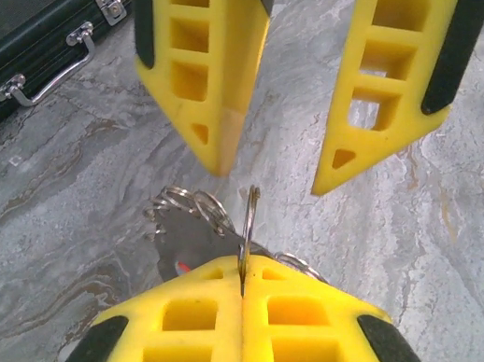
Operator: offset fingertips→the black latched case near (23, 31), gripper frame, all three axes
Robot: Head 222 millimetres to the left, 13 millimetres up and 314 millimetres forward.
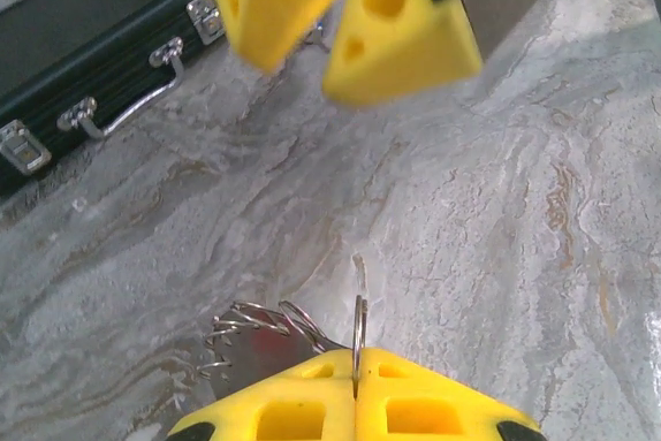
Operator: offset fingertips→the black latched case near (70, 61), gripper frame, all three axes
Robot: Head 229 millimetres to the left, 22 millimetres up and 307 millimetres forward.
